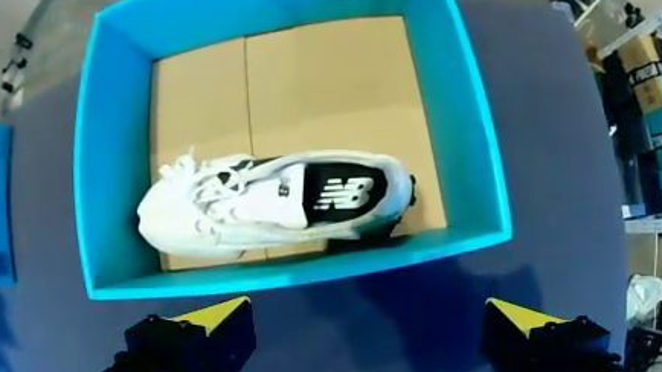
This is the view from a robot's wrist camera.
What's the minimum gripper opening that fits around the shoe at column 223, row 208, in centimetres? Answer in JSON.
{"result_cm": 7.4}

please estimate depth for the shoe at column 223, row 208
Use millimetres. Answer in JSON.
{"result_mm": 260}

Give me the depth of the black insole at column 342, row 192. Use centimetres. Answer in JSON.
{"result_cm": 31.6}

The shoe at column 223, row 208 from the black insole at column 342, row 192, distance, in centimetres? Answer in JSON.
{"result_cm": 11.6}

